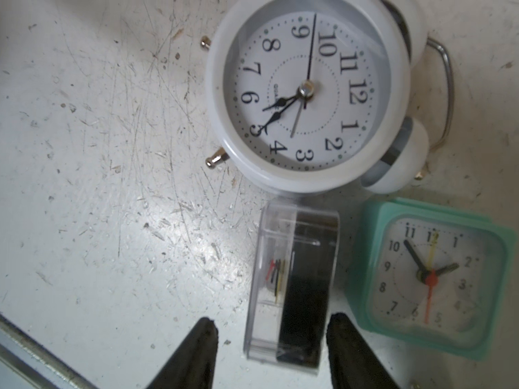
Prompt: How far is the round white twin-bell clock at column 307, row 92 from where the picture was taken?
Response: 95 mm.

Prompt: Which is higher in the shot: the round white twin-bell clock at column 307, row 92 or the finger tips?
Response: The round white twin-bell clock at column 307, row 92.

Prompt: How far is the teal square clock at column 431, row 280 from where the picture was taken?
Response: 111 mm.

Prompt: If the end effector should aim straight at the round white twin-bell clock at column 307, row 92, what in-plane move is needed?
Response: Right 15 mm, up 83 mm.

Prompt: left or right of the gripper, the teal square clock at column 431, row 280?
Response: Right.

